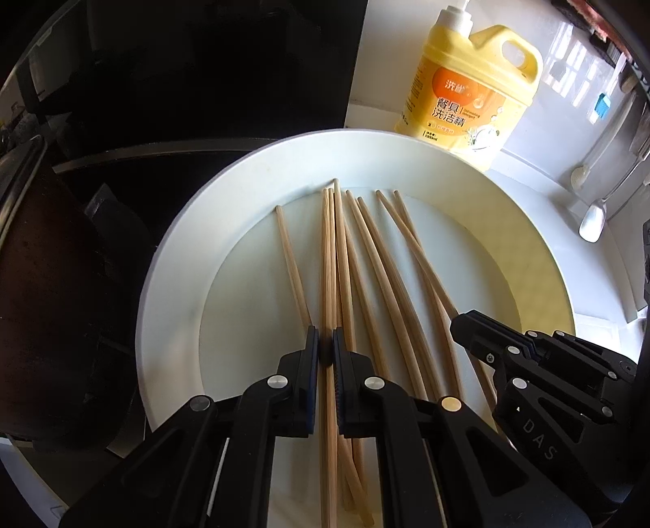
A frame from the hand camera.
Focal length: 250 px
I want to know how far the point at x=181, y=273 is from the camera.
12.6 cm
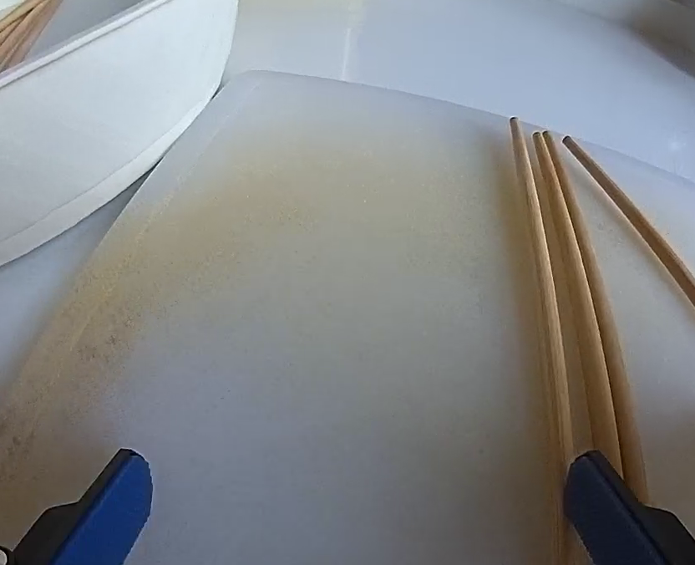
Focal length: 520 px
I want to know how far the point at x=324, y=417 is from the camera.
12.7 cm
